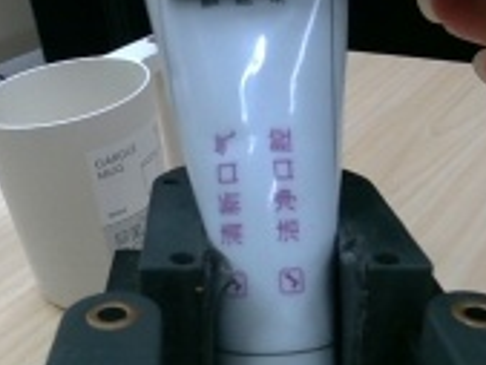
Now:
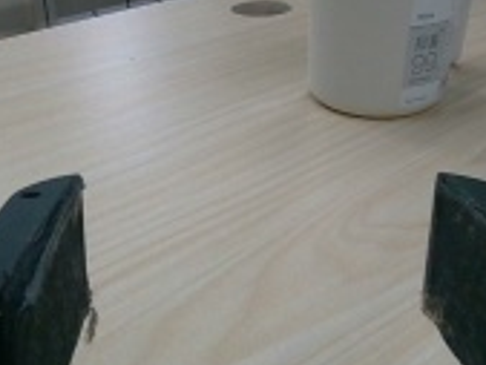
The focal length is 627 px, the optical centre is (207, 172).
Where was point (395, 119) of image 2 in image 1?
hidden
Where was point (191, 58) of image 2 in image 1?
out of view
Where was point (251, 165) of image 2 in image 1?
out of view
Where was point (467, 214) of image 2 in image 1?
on the gripper
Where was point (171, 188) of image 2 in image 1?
out of view
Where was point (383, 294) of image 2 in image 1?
out of view
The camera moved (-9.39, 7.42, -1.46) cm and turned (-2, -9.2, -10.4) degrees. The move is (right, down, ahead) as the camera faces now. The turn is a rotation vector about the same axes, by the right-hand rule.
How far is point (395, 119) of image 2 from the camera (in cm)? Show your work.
Match in image 1: hidden, so can't triangulate
Depth ≈ 30.6 cm
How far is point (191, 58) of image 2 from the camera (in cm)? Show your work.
Match in image 1: out of view, so can't triangulate
Depth ≈ 39.6 cm
